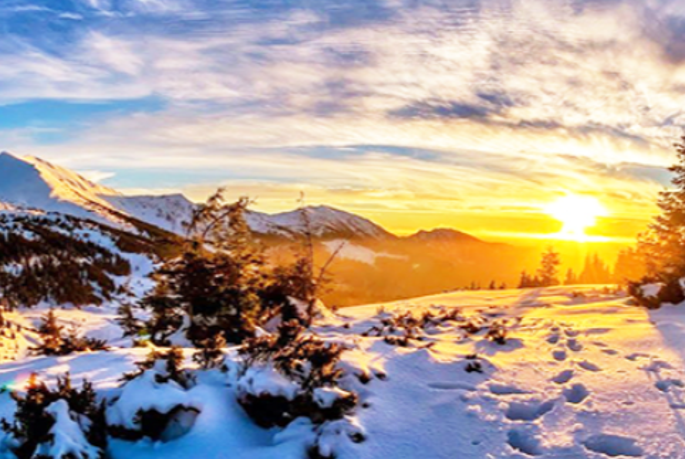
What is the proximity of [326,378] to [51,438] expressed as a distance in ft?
8.24

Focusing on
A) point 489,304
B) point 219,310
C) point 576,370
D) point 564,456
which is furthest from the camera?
point 489,304

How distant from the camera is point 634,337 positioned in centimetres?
842

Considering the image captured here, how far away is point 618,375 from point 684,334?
10.8ft

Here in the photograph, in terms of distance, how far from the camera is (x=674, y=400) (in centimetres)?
531

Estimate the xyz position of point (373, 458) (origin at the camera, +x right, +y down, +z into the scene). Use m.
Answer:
(0.28, 2.09, 4.21)

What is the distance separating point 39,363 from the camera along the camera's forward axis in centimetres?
674

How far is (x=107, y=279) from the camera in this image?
94.6 ft

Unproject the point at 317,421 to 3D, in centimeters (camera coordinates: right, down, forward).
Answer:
(-24, 195, 473)

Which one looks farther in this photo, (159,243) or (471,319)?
(471,319)

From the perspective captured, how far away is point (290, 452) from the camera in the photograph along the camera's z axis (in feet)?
14.1

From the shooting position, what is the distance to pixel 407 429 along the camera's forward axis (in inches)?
187

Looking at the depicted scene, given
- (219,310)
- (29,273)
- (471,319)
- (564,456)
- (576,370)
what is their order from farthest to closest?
(29,273) → (471,319) → (219,310) → (576,370) → (564,456)

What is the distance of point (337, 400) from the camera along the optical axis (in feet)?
16.0

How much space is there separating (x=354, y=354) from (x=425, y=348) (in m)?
1.37

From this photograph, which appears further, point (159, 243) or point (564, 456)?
point (159, 243)

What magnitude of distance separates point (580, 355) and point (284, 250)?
7045mm

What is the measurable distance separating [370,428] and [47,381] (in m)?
3.79

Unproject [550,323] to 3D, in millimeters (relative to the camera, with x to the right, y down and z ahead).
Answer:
(4708, 2131, 10424)

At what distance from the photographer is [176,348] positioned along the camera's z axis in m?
5.70

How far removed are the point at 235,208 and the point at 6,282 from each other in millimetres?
20183

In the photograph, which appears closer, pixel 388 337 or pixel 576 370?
pixel 576 370

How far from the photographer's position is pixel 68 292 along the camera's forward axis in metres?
24.0
